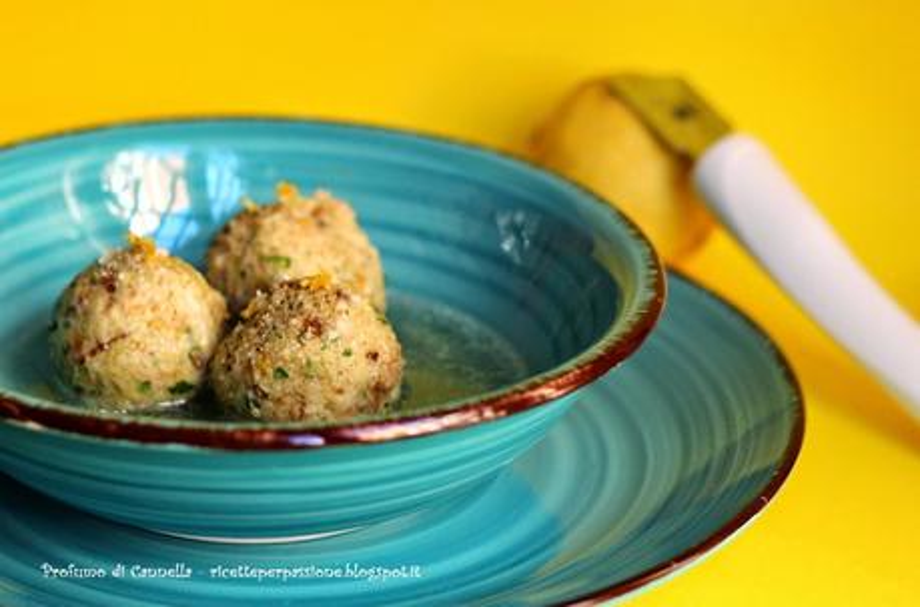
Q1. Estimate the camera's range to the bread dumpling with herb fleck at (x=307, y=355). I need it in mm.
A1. 631mm

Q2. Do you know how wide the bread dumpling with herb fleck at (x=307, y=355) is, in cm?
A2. 4.8cm

